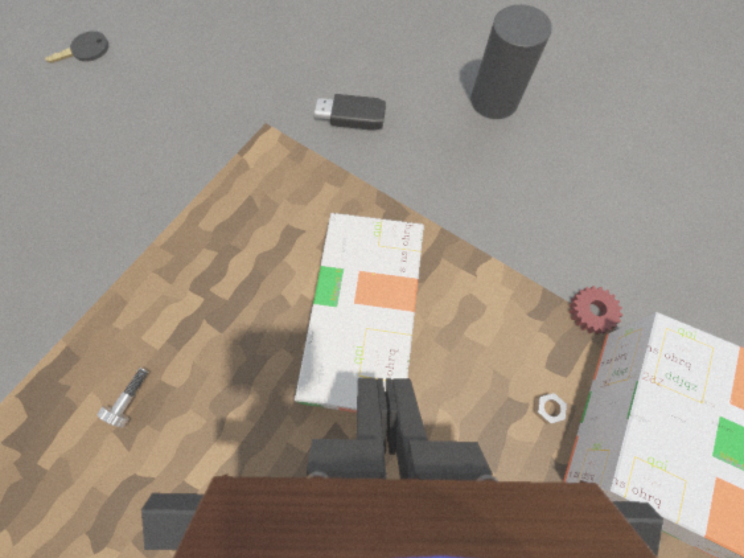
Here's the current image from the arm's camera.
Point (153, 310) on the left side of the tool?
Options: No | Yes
Yes
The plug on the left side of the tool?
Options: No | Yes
Yes
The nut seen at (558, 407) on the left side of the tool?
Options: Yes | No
No
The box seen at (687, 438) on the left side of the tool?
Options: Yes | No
No
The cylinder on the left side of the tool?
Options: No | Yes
No
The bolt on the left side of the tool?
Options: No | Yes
Yes
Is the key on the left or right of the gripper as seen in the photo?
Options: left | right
left
